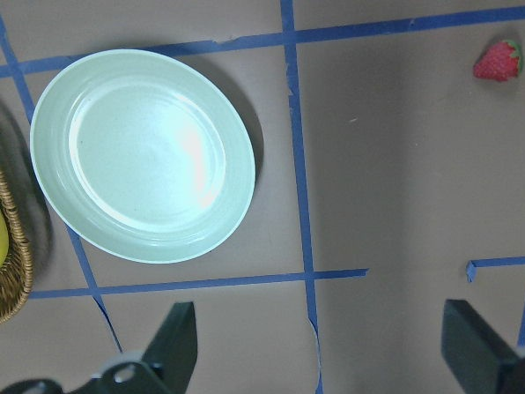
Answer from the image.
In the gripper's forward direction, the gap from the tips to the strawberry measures 18.9cm.
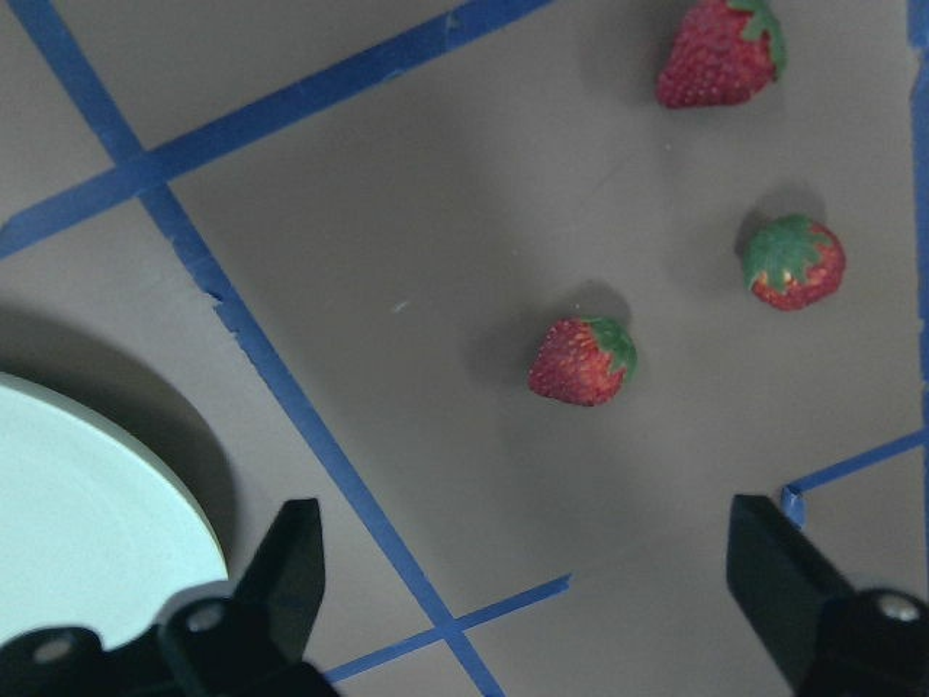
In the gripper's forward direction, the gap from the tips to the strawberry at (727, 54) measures 4.4cm.
